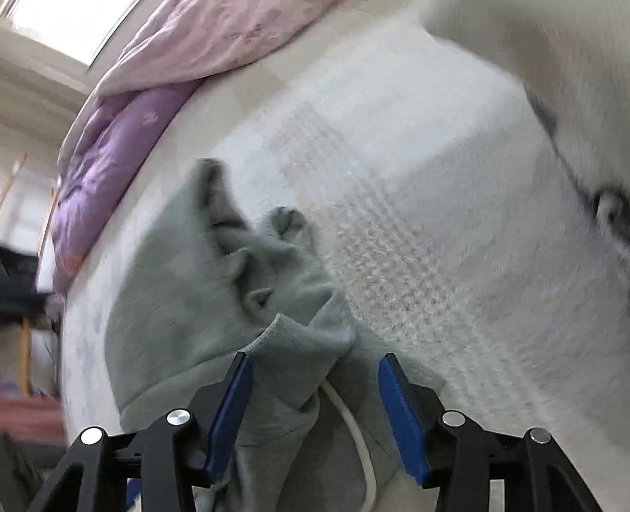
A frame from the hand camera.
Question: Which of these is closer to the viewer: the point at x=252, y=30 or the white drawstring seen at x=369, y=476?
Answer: white drawstring seen at x=369, y=476

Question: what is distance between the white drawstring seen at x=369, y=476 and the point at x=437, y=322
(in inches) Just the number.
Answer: 4.3

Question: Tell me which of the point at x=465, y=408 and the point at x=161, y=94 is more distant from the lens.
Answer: point at x=161, y=94

